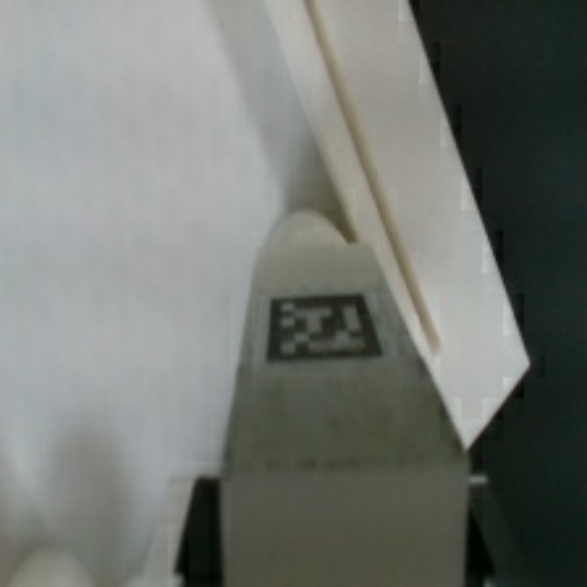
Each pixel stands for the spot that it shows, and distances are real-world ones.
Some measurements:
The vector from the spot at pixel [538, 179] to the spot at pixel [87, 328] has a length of 6.2 inches.
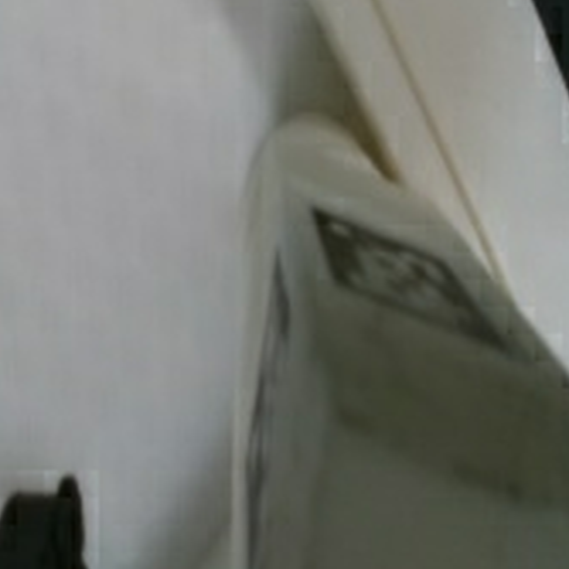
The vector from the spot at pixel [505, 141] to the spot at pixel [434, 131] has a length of 0.5 inches.
